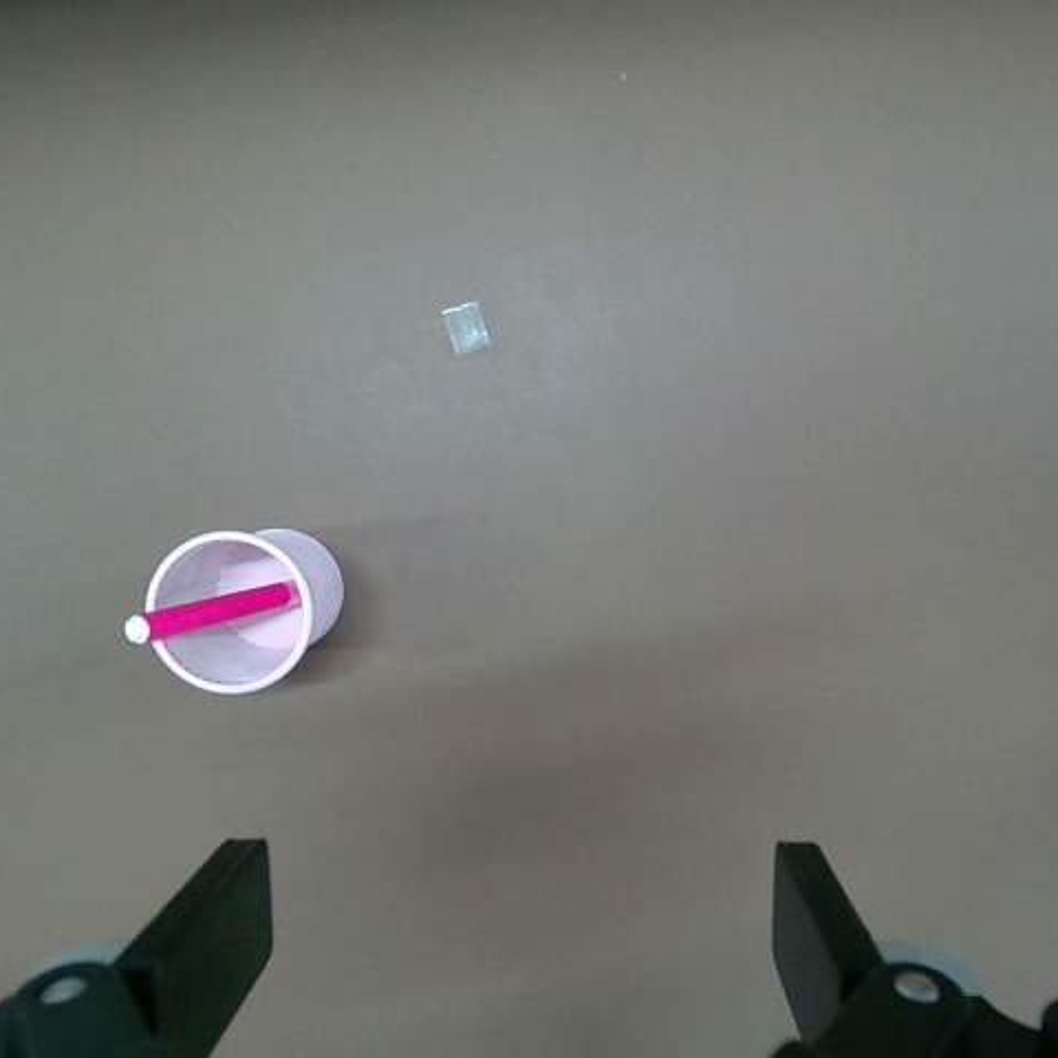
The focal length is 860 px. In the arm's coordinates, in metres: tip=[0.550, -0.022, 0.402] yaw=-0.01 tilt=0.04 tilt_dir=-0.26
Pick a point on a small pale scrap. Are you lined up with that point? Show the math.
Small pale scrap: at (463, 320)
Spot straight below the gripper: (541, 572)
Error right in the image ~ -0.045 m
Error up in the image ~ 0.167 m
Image right, in the arm's axes = (cos(yaw), sin(yaw)) = (cos(-0.01), sin(-0.01)) = (1.000, -0.010)
Image up, in the arm's axes = (-sin(yaw), cos(yaw)) = (0.010, 1.000)
Move = error right * image right + error up * image up = -0.045 * (1.000, -0.010) + 0.167 * (0.010, 1.000) = (-0.043, 0.167) m
Target = tip + move = (0.550, -0.022) + (-0.043, 0.167) = (0.507, 0.145) m
Length of the move = sqrt((-0.043)**2 + 0.167**2) = 0.172 m
Lined up (within 0.02 m)? 0.172 >= 0.02, so no
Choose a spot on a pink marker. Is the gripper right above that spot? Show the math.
Pink marker: at (168, 622)
Spot straight below the gripper: (541, 572)
Error right in the image ~ -0.200 m
Error up in the image ~ -0.007 m
Image right, in the arm's axes = (cos(yaw), sin(yaw)) = (cos(-0.01), sin(-0.01)) = (1.000, -0.010)
Image up, in the arm's axes = (-sin(yaw), cos(yaw)) = (0.010, 1.000)
Move = error right * image right + error up * image up = -0.200 * (1.000, -0.010) + (-0.007) * (0.010, 1.000) = (-0.200, -0.005) m
Target = tip + move = (0.550, -0.022) + (-0.200, -0.005) = (0.350, -0.027) m
Length of the move = sqrt((-0.200)**2 + (-0.005)**2) = 0.200 m
Lined up (within 0.02 m)? 0.200 >= 0.02, so no
